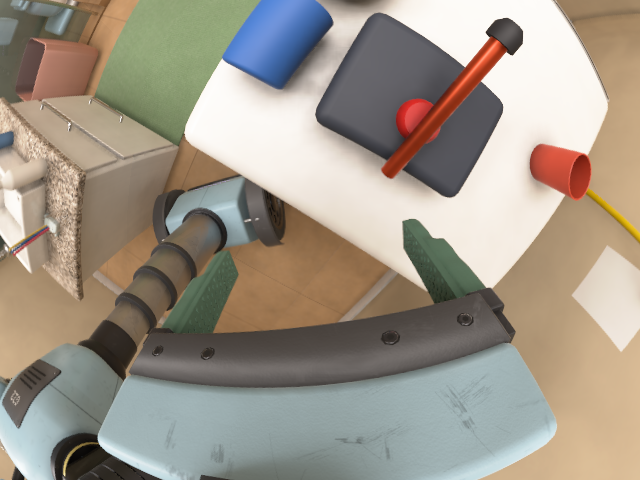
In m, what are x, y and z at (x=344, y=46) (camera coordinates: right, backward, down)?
(0.029, -0.226, -0.227)

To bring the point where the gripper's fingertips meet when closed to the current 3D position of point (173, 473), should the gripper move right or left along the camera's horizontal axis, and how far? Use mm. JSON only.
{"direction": "left", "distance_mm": 27}

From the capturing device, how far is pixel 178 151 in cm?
107.3

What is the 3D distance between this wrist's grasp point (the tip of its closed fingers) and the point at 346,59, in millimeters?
178

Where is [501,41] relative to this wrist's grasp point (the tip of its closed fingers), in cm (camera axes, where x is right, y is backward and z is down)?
(12.4, 5.9, -13.9)

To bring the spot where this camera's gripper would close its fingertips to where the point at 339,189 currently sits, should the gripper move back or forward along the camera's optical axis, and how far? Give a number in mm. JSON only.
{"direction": "forward", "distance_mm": 156}

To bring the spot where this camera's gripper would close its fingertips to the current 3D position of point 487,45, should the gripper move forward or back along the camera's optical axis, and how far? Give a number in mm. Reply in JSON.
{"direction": "back", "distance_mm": 47}

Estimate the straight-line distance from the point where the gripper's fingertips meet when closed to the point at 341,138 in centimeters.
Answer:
18.2

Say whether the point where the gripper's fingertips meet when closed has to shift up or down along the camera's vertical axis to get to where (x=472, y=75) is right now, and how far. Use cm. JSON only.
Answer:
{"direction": "up", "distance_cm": 12.5}

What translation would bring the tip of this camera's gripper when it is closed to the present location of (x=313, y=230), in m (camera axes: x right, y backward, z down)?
(-0.031, -1.126, -0.055)

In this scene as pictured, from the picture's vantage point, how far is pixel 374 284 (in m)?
1.44

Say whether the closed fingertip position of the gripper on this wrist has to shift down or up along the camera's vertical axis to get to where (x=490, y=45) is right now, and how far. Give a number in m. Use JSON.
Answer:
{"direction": "up", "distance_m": 0.141}

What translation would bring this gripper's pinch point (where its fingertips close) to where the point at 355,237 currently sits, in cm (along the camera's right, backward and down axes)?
(5.2, -18.9, -0.9)

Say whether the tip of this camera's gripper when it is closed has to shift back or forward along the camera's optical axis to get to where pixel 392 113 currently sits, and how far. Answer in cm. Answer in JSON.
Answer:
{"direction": "forward", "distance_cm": 5.0}

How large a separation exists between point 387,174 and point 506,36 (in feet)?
0.54

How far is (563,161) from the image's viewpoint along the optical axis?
0.673ft

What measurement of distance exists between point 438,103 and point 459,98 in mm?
18

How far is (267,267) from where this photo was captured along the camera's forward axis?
1.38 m

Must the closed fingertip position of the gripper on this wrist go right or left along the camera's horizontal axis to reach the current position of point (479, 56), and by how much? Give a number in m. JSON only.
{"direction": "right", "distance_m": 0.116}
